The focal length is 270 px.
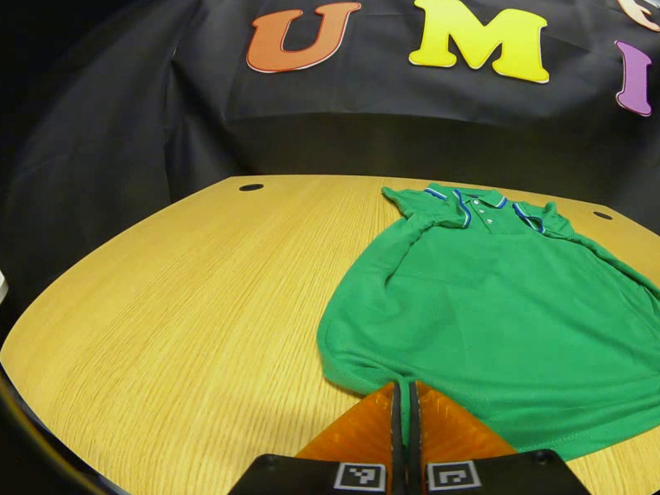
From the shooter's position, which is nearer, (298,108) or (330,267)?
(330,267)

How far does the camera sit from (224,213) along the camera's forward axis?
43.2 cm

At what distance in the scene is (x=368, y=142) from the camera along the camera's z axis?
0.579 meters

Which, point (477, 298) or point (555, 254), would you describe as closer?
point (477, 298)

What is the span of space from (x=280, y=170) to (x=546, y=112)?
0.689 meters

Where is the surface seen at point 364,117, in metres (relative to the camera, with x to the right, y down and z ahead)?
(0.061, -0.342, 0.547)

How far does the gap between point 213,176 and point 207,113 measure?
216 millimetres

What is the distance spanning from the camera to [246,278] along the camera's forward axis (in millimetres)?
259

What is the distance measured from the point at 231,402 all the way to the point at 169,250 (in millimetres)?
268

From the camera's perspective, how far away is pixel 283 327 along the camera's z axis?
19.7 centimetres

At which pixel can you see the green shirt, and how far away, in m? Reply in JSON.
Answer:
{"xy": [507, 299], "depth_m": 0.200}

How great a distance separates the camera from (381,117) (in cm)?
53.7

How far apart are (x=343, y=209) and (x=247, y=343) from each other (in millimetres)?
289

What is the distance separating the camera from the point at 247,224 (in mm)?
380

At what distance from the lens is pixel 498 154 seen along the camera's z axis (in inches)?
19.56

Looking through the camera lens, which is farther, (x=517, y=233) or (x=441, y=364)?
(x=517, y=233)

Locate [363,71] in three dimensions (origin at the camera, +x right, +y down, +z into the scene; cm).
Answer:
(4.1, -47.2, 49.6)

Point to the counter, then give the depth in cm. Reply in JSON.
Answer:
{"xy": [200, 299], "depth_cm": 23.1}

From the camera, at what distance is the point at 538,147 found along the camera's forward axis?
0.448 meters
